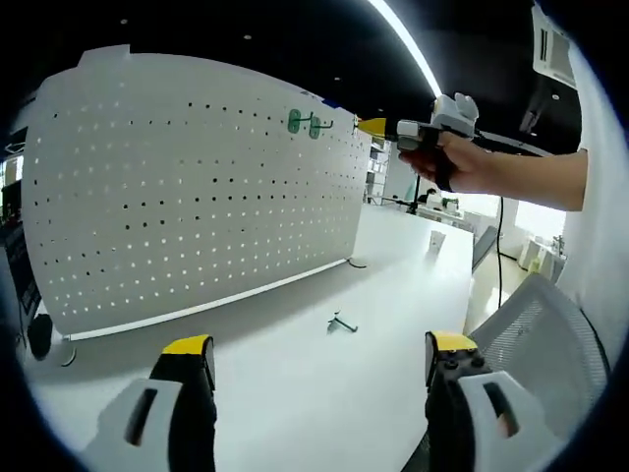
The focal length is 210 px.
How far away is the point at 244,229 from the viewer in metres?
0.318

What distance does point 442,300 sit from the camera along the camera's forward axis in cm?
41.9

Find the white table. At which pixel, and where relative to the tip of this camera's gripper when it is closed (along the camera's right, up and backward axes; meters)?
(295, 394), offset (-0.023, -0.124, -0.063)

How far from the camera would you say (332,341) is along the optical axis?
28.3 centimetres

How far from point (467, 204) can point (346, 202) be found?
5.385m

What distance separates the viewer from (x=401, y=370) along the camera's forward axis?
0.230 meters

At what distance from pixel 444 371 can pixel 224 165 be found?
1.025 feet

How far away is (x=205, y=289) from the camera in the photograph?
11.52 inches

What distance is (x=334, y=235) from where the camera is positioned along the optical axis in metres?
0.507

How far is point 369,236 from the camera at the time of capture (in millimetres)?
885

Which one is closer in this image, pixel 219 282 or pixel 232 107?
pixel 232 107

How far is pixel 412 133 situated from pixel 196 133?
0.961ft

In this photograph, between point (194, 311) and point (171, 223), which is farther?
point (194, 311)

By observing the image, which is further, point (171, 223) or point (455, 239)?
point (455, 239)

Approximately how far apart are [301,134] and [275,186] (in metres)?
0.107

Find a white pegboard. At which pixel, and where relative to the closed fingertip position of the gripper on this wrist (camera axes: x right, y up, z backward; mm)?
(197, 198), offset (-161, 107, -120)

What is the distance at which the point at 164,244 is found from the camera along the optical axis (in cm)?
22.4

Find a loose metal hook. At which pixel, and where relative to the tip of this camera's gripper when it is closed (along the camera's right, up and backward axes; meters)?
(340,322), offset (0.039, -0.082, -0.193)

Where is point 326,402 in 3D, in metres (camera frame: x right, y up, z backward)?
(0.010, -0.181, -0.181)

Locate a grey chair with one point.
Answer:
[536, 334]

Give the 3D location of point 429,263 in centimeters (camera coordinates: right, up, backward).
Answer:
(39.5, -8.0, -65.7)
